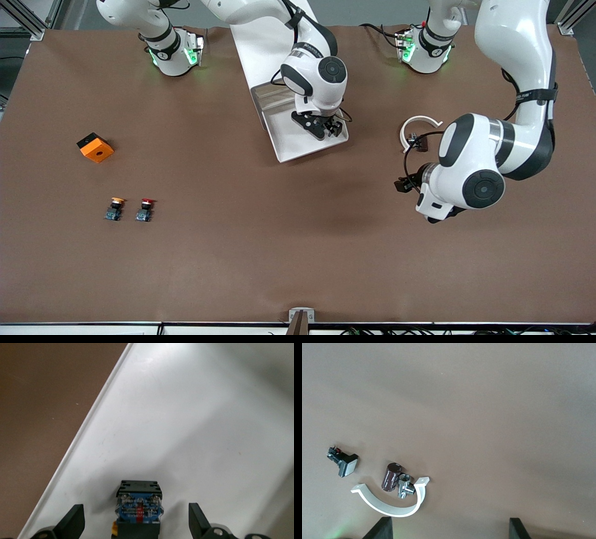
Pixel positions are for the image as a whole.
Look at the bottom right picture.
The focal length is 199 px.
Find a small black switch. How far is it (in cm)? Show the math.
Pixel: (344, 464)
Endpoints: (328, 458), (355, 468)
Apparent size = sqrt((355 - 328)^2 + (468 - 458)^2) = 29 px
Real size: about 6.0 cm
Distance from the camera = focal length * real size / apparent size = 199 * 6.0 / 29 = 41.2 cm
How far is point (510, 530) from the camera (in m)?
0.15
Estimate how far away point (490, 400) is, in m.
0.31
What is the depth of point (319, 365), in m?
0.34
